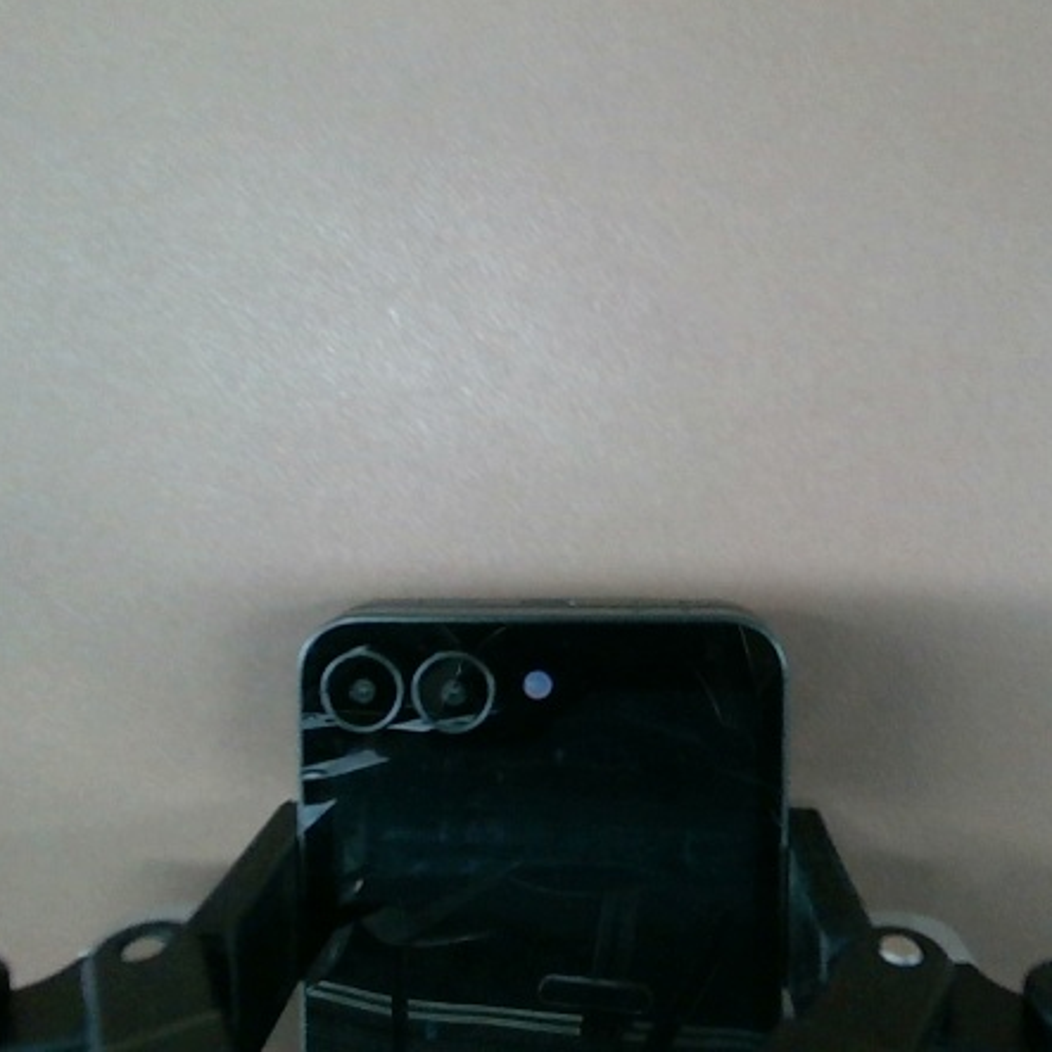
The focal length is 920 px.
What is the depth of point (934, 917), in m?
0.16
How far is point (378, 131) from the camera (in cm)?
15.3
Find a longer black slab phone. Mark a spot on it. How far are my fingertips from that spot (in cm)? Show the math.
Where the fingertips would meet: pixel (550, 840), depth ≈ 16.4 cm
Longer black slab phone: pixel (549, 777), depth ≈ 13.1 cm
Forward = object depth − fingertip depth = 13.1 − 16.4 = -3.3 cm
Right of the fingertips ≈ 0.2 cm
Down from the fingertips ≈ -2.2 cm
Straight-line distance = √(forward² + right² + down²) = √((-3.3)² + 0.2² + (-2.2)²) = 4.0 cm
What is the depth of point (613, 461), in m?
0.15
